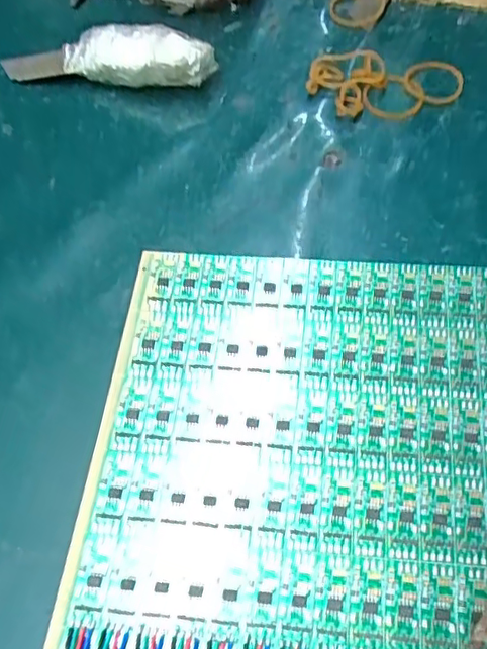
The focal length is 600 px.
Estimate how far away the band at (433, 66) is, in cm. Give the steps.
Edge pixels: (402, 82), (464, 82)
True span ≈ 3.3 cm
Apparent span = 464 − 402 = 62 px
Depth = focal length × true span ÷ apparent span = 600 × 3.3 ÷ 62 = 31.9 cm
